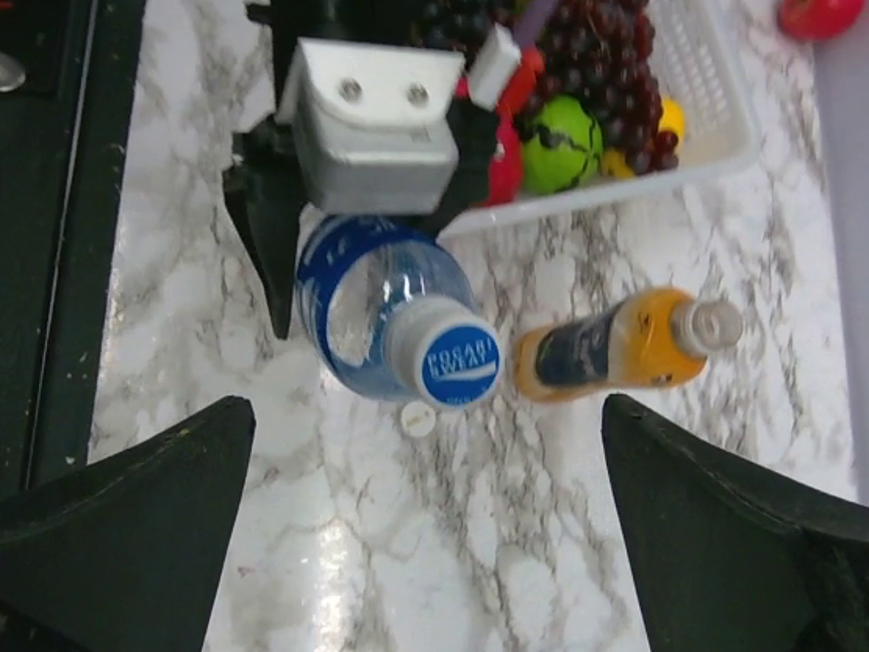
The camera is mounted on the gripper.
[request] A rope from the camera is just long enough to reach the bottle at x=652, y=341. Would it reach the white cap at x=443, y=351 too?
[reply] yes
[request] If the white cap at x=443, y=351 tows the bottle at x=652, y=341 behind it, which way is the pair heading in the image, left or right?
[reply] left
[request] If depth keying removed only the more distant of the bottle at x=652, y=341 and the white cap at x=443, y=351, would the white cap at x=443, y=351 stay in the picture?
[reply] yes
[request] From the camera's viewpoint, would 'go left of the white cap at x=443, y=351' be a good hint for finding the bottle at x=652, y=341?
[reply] no
